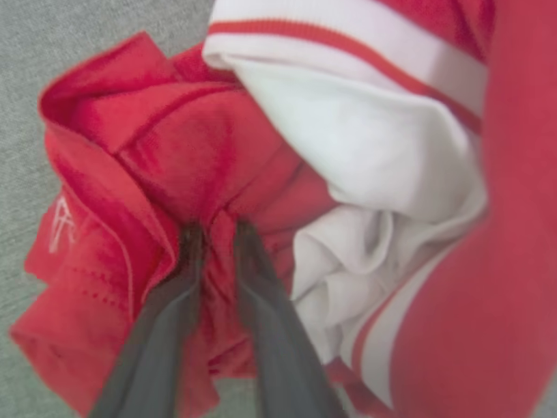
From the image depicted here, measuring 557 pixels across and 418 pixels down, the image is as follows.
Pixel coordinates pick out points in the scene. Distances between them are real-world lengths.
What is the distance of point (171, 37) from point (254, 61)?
57 mm

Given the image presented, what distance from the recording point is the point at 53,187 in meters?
0.10

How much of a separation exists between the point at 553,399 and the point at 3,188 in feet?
0.69

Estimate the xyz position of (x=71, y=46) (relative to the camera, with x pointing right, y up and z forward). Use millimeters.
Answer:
(-72, 57, 107)

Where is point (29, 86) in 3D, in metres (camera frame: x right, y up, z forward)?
(-0.086, 0.043, 0.103)

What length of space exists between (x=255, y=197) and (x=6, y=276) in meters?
0.08

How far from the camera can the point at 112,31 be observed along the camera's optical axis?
0.361 ft

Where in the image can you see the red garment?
(548, 143)

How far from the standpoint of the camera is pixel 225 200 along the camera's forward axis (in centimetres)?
9.5

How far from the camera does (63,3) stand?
0.11 m

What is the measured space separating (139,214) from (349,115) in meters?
0.06

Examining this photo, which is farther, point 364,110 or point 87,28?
point 87,28

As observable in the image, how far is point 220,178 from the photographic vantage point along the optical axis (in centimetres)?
9.0

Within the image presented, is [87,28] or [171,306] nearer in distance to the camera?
[171,306]

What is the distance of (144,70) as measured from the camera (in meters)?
0.09

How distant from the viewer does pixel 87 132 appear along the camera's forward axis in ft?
0.27

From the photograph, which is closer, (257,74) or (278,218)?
(257,74)

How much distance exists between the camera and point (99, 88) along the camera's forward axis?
8.5 cm
